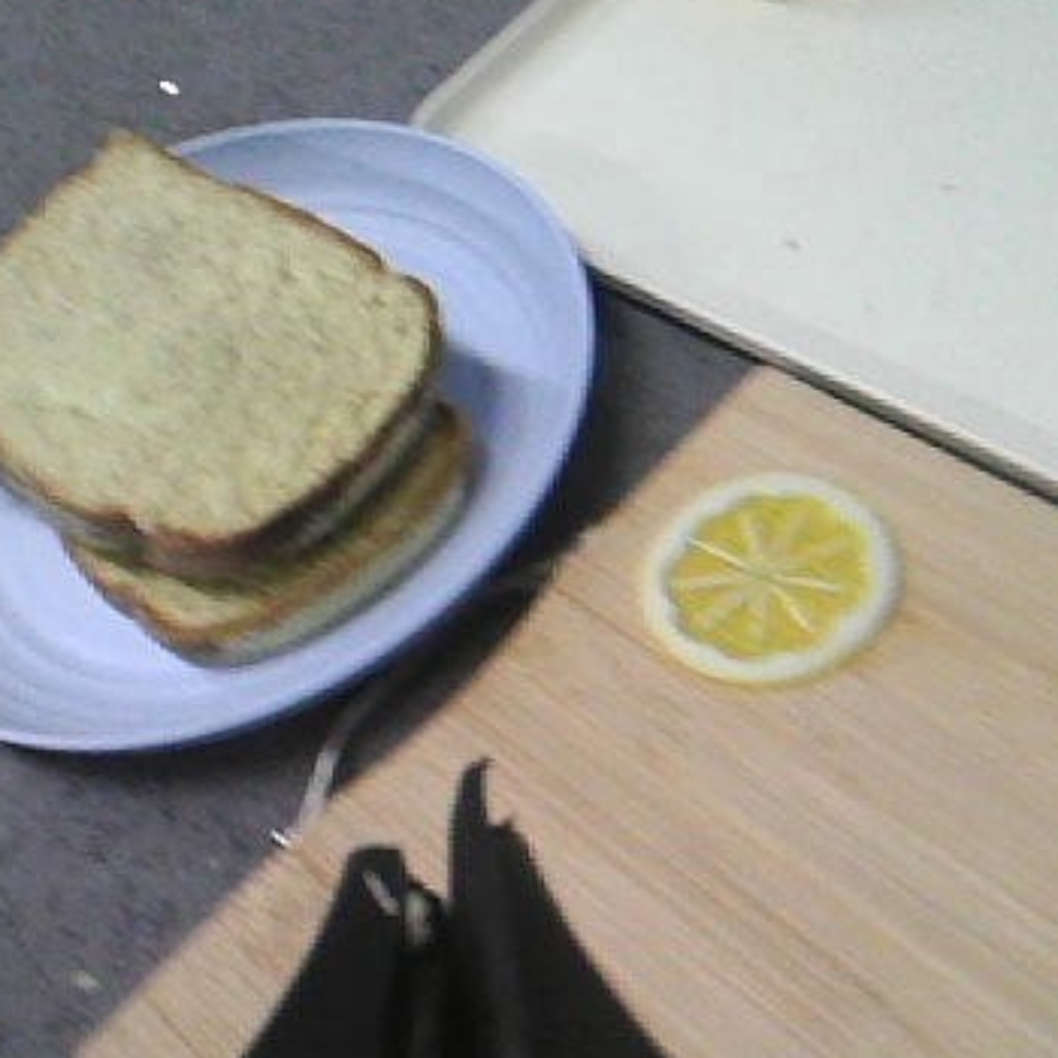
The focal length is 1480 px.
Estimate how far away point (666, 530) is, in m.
0.368
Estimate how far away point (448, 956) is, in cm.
9.6
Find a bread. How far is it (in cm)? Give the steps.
Location: (191, 370)
Opposite edges: (61, 529), (256, 191)
Size in pixels = √((256 - 61)² + (529 - 191)²) = 390 px
Physical size ≈ 11.3 cm
Distance = focal length × physical size / size in pixels = 1480 × 11.3 / 390 = 42.9 cm
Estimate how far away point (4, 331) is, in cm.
41.7
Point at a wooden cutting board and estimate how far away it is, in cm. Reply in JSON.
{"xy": [999, 914], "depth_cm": 29.8}
